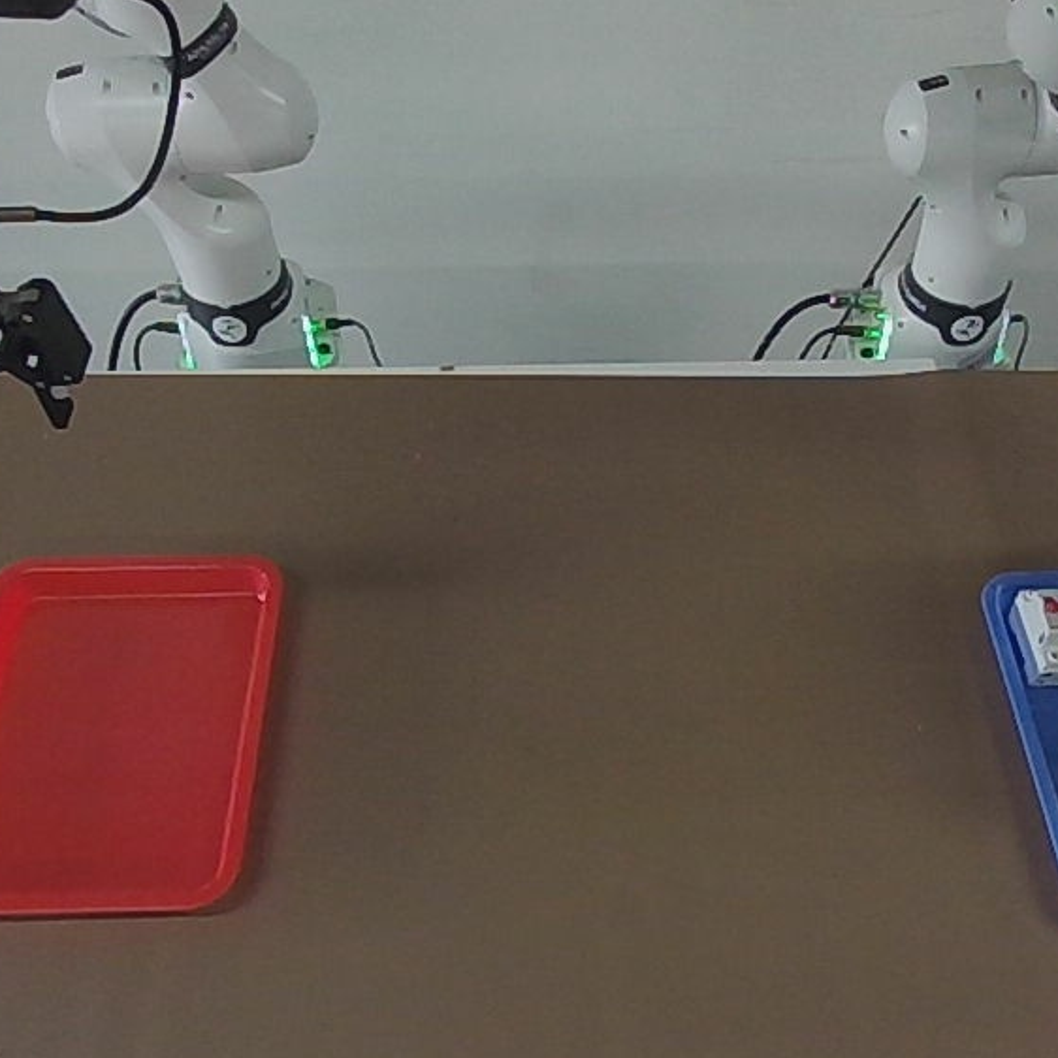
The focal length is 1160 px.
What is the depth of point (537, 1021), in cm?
85.2
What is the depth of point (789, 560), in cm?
110.6
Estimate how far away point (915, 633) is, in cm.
106.5
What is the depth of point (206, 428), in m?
1.20
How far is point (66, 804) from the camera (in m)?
0.94
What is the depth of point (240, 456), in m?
1.18
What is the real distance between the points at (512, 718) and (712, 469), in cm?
34.8
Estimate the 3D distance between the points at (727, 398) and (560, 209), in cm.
72.1
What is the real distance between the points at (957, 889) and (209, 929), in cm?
58.4
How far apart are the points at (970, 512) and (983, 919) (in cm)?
41.5
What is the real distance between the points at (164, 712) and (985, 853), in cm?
69.8
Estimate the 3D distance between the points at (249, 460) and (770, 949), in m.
0.70
